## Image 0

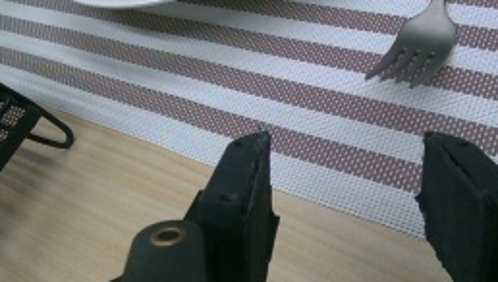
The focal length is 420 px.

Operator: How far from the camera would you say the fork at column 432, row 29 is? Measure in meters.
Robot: 0.167 m
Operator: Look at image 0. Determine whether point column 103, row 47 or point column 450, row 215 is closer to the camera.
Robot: Point column 450, row 215
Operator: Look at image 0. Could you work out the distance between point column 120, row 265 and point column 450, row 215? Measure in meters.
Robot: 0.136 m
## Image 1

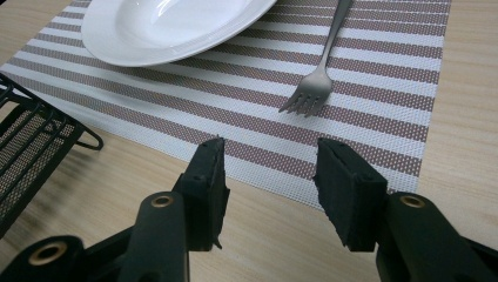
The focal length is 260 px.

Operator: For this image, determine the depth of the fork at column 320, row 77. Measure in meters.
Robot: 0.186 m
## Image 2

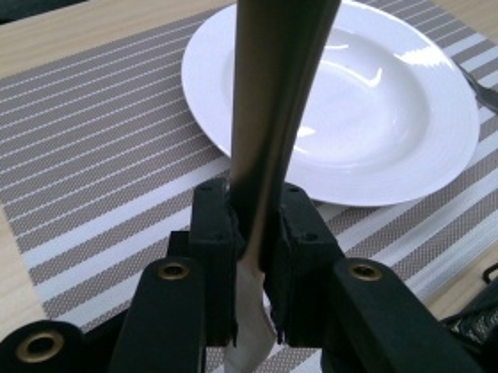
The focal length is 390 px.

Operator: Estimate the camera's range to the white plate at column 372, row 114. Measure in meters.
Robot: 0.307 m
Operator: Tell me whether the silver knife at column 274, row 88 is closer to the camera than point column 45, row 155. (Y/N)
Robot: Y
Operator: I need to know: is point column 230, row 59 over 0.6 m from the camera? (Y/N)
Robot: N
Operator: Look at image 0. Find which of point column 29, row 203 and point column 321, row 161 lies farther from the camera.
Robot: Point column 29, row 203
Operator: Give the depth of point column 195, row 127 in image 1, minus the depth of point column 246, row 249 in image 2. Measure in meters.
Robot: 0.099 m
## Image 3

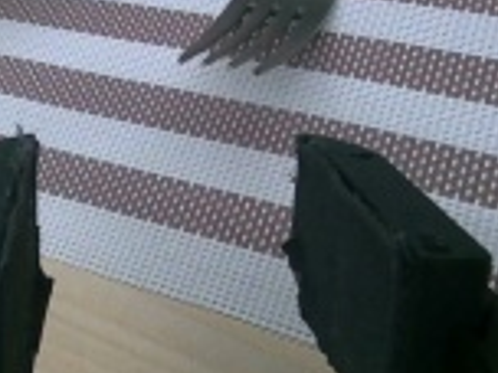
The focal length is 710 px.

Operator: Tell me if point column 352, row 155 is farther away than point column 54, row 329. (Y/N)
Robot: N
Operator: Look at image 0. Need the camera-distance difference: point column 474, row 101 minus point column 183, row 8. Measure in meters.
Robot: -0.090 m
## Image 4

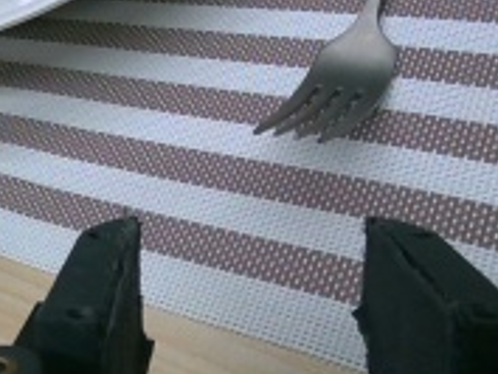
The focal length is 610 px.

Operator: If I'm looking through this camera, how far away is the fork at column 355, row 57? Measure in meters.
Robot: 0.180 m
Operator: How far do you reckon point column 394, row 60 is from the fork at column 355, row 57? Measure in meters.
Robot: 0.011 m
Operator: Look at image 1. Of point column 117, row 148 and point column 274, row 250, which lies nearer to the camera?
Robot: Point column 274, row 250
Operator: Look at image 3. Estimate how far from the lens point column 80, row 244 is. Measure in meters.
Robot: 0.156 m
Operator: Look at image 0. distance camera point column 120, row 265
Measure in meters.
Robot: 0.175 m
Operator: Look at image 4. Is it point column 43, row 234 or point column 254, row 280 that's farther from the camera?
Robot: Point column 43, row 234
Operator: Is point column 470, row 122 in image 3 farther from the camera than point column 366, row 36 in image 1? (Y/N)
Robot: N
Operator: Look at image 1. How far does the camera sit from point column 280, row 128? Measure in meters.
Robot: 0.176 m
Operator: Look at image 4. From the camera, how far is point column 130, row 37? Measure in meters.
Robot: 0.215 m
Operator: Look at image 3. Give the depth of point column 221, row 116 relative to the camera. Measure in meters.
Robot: 0.166 m
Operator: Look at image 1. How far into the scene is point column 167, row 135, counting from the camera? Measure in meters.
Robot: 0.196 m
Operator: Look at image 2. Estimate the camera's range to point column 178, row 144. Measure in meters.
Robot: 0.274 m
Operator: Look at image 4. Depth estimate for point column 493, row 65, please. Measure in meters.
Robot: 0.170 m
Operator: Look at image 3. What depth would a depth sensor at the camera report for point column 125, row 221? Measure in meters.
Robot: 0.158 m
